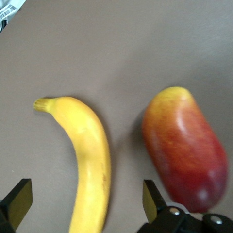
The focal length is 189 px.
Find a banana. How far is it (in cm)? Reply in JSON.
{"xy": [87, 155], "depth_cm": 19.8}
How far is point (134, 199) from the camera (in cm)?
22.4
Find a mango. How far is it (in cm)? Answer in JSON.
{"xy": [184, 148], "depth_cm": 16.0}
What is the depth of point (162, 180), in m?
0.18
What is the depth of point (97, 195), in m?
0.20
